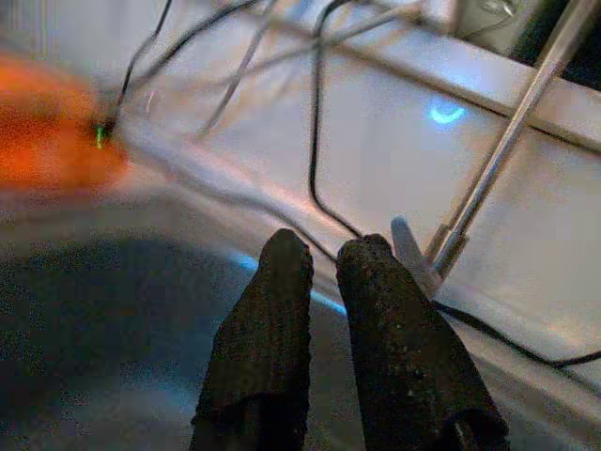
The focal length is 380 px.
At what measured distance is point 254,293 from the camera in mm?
74

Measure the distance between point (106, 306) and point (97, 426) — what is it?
104 millimetres

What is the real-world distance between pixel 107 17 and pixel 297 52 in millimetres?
254

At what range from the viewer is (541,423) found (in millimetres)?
280

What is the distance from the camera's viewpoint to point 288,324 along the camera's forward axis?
6.7cm

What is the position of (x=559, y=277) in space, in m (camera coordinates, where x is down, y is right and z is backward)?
(0.054, 0.245, -0.353)

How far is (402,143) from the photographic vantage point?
36.6 cm

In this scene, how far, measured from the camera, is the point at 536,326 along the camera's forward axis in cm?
36.5

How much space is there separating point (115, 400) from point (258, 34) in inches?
14.24

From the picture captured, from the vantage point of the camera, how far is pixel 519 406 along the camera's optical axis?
0.935 ft

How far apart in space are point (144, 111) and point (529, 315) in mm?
474

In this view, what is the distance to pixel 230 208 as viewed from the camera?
1.378ft

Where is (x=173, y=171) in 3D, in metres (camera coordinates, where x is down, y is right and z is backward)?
(-0.057, -0.148, -0.439)

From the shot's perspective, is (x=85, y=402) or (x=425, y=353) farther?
(x=85, y=402)

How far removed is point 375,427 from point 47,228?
263mm

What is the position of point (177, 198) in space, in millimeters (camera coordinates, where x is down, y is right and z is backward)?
(-22, -125, -387)

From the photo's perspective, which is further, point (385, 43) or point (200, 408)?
point (385, 43)

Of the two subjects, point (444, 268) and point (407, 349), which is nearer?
point (407, 349)

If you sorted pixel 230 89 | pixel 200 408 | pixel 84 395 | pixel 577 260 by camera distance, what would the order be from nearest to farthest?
pixel 200 408
pixel 84 395
pixel 577 260
pixel 230 89

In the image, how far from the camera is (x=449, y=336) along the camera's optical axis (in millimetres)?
65

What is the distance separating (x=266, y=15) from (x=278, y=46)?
0.029 metres

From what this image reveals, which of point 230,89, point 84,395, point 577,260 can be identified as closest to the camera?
point 84,395

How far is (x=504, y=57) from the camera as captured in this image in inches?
12.41
